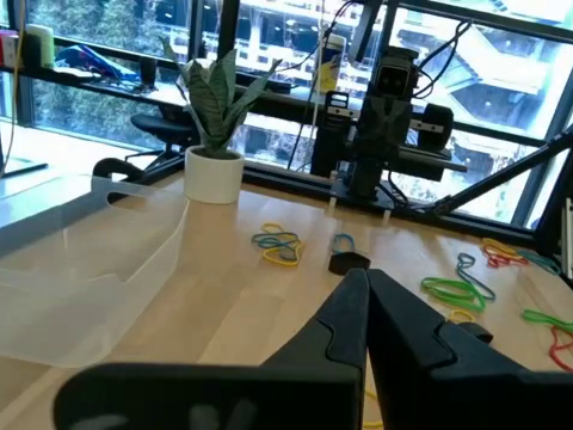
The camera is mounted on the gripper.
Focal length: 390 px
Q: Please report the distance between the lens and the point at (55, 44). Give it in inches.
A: 90.2
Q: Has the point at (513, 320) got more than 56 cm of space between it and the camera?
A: No.
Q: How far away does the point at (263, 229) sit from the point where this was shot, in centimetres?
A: 58.2
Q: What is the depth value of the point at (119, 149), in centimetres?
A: 299.6
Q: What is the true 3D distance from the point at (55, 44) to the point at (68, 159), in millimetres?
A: 819
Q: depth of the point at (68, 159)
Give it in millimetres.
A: 2835
